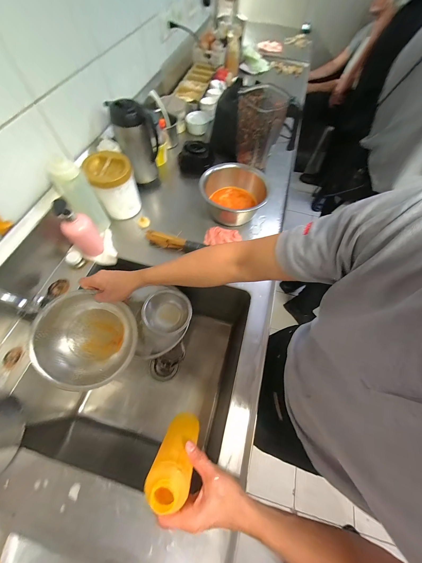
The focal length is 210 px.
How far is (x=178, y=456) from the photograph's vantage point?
31.8 cm

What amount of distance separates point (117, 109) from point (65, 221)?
1.245ft

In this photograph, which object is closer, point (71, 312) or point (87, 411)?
point (71, 312)

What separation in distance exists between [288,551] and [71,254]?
0.79 m

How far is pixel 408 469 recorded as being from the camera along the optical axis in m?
0.19

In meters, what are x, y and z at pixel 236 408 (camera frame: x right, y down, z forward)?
(0.064, 0.317, 0.516)

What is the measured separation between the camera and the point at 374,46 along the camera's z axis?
1.40m

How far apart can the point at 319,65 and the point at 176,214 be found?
6.395 ft

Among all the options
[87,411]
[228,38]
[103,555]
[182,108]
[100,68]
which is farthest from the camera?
[228,38]

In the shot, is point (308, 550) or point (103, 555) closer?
point (308, 550)

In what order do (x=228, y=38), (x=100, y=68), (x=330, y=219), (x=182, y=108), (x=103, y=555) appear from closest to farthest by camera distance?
(x=330, y=219)
(x=103, y=555)
(x=100, y=68)
(x=182, y=108)
(x=228, y=38)

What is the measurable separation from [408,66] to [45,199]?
104.2 cm

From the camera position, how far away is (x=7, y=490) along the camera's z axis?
41.0 centimetres

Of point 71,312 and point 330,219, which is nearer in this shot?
point 330,219

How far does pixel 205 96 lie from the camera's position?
1.04 meters

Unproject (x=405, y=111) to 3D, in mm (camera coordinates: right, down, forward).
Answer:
(536, -470, 569)

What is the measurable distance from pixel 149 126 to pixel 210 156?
272 mm

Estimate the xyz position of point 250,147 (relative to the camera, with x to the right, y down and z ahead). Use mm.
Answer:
(148, -499, 771)

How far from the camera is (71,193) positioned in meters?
0.58

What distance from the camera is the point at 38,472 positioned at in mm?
423

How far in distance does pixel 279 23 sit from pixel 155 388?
8.213 ft

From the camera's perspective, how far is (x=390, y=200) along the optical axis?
21.1 cm

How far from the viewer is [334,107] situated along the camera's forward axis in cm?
175.8
